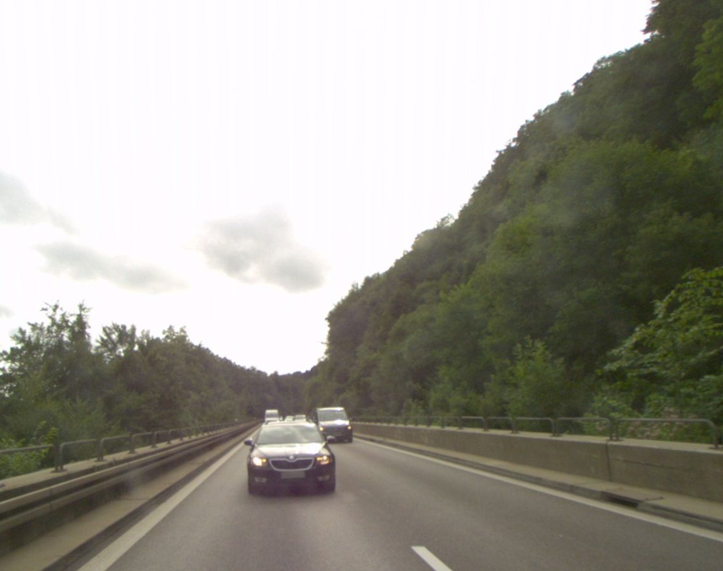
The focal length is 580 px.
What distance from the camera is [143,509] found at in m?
8.98

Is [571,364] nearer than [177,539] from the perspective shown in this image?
No

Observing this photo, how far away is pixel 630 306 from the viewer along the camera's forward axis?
83.4 feet

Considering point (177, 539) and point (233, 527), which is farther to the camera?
point (233, 527)

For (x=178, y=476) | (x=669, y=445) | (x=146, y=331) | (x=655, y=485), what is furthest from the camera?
(x=146, y=331)

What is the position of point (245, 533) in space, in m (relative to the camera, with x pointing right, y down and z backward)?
(-1.65, 3.48, -7.68)

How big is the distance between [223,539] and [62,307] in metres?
33.5

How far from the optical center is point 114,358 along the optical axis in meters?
41.5

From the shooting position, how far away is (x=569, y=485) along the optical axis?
11.2 m

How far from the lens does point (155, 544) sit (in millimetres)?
7022

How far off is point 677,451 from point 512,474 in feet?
13.8

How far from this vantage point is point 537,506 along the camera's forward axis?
9673 mm

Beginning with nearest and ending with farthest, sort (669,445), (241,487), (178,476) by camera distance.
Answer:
(669,445) < (241,487) < (178,476)

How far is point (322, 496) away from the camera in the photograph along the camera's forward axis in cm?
1114

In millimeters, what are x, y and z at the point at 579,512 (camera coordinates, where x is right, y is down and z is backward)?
(3382, 3558, -9213)

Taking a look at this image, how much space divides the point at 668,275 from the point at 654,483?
1507 centimetres

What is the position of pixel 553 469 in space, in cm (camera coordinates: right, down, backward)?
(406, 397, -1276)

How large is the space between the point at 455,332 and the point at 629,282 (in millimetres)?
19017

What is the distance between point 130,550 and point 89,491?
160 centimetres

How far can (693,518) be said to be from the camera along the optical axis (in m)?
7.95

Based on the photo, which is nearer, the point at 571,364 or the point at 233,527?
the point at 233,527

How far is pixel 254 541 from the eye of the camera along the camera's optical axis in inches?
283

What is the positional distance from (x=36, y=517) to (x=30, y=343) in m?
36.3
